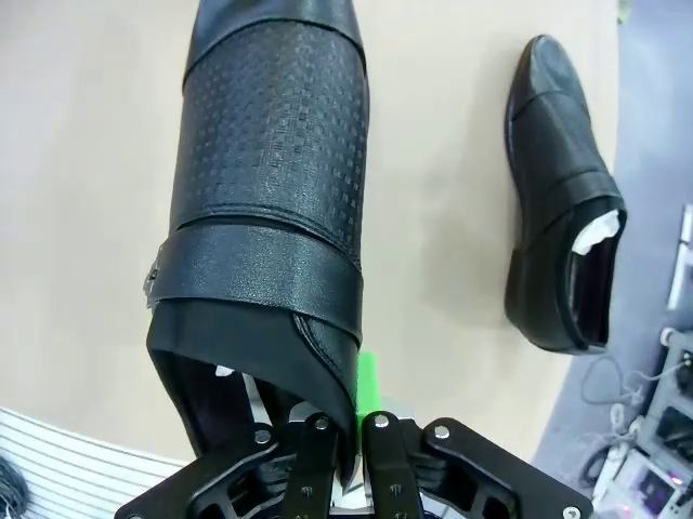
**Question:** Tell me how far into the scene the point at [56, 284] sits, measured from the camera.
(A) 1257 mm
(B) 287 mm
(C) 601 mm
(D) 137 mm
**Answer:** (B)

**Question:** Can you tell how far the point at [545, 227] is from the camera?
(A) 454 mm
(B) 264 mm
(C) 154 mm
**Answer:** (B)

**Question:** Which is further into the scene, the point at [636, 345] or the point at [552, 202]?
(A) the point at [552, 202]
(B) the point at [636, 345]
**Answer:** (B)

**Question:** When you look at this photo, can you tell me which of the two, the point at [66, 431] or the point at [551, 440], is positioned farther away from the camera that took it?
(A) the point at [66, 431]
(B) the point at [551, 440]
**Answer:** (B)

